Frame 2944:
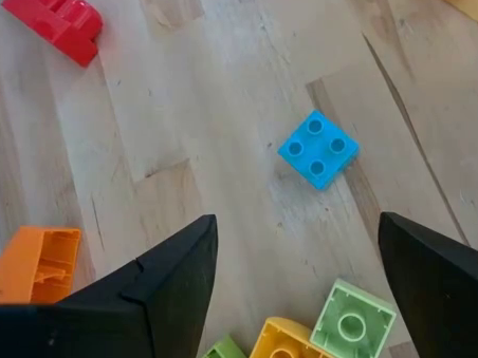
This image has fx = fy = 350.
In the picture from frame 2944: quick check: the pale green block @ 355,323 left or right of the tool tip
Right
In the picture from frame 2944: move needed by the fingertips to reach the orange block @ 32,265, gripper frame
15.7 centimeters to the left, then 6.9 centimeters down, then 7.9 centimeters forward
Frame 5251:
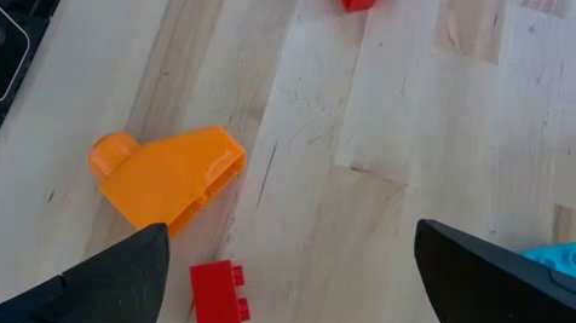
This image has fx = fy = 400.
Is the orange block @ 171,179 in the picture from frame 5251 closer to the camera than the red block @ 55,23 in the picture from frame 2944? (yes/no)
Yes
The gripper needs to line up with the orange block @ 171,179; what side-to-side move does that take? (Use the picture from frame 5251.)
5.5 centimeters to the left
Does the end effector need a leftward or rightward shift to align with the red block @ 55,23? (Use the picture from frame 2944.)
Left
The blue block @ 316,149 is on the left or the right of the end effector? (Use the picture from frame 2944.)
Right
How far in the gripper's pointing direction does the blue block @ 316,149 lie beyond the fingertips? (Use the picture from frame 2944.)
Approximately 8.2 centimeters
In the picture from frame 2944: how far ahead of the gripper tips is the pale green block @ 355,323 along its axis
Approximately 3.6 centimeters
